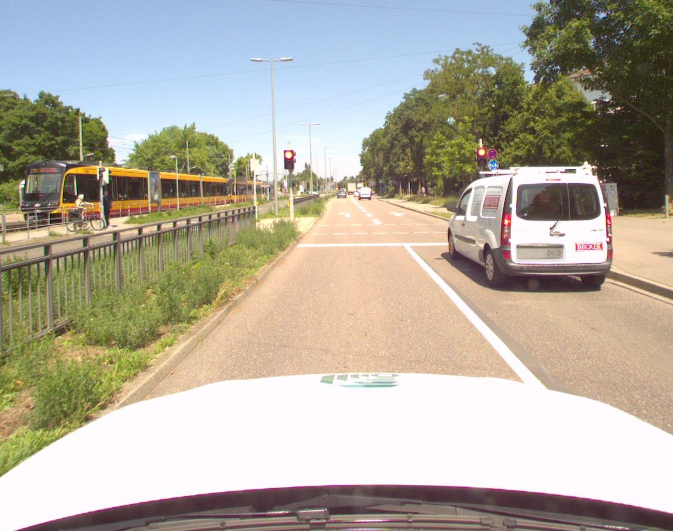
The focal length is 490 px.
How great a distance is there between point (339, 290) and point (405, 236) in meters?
8.38

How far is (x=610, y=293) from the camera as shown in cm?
698

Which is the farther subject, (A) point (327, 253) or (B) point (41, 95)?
(B) point (41, 95)

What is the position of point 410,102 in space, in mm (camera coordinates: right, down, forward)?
(10919, -23714, 68747)

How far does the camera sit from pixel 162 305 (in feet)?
16.9

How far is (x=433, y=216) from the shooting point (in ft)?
83.1

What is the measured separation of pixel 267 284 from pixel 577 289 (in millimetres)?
4765

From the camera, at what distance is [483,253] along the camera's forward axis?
781cm

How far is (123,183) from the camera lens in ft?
105

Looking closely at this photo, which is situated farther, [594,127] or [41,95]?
[41,95]

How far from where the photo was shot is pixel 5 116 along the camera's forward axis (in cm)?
6040

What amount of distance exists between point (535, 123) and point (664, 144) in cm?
1910

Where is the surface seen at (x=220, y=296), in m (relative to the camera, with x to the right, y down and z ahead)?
(-1.47, 0.36, 6.37)

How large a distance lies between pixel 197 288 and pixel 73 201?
19489mm

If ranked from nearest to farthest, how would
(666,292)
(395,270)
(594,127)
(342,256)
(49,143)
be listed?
(666,292)
(395,270)
(342,256)
(594,127)
(49,143)

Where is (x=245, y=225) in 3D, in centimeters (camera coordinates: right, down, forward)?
(-247, -110, 1335)

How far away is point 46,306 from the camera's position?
530 cm

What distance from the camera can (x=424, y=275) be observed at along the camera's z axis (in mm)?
8656

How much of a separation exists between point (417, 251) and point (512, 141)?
3699 cm

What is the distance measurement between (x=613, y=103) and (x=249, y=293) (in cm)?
2078

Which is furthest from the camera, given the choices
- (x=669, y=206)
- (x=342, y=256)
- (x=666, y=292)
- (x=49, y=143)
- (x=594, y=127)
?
(x=49, y=143)

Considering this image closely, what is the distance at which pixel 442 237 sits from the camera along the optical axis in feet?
49.0

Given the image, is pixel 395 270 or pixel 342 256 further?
pixel 342 256
